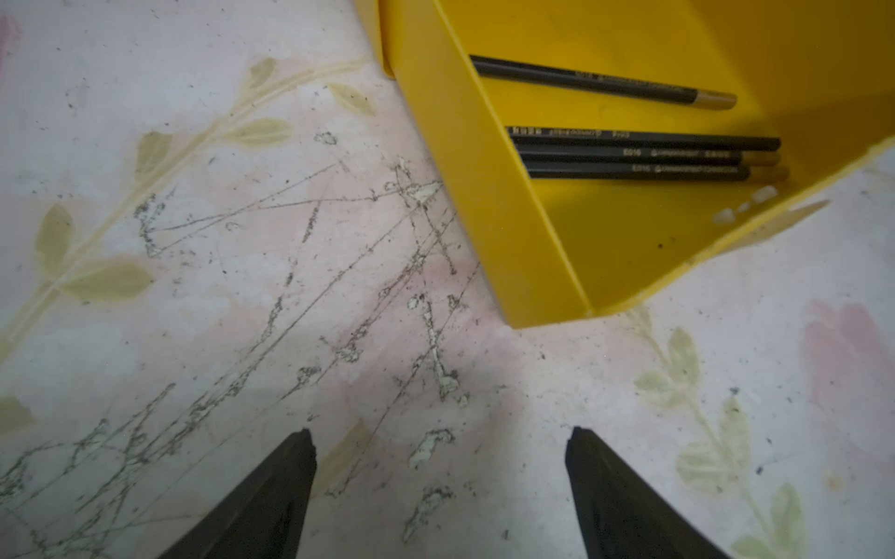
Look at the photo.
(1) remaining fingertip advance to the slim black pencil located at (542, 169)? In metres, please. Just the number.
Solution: 0.082
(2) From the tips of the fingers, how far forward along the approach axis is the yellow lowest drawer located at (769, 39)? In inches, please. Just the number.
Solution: 5.1
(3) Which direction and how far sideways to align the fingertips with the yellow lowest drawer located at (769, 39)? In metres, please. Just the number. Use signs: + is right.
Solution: 0.166
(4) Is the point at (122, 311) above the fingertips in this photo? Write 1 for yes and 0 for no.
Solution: 1
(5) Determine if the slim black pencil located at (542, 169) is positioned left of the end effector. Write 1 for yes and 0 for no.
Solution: 0
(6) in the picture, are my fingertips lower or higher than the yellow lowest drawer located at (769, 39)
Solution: lower
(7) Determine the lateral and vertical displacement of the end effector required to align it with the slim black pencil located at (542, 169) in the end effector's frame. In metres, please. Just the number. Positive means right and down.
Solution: [0.045, -0.063]
